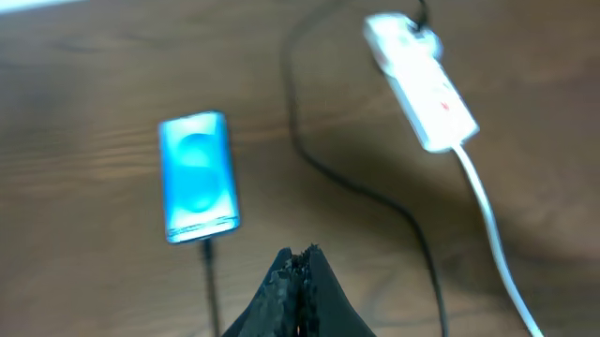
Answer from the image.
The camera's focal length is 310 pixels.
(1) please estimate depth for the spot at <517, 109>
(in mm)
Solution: 378
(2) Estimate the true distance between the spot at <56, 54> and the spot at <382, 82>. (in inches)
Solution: 19.4
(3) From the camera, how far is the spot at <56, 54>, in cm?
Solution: 46.5
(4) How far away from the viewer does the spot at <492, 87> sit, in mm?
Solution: 394
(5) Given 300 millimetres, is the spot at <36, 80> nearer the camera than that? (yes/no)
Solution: No.
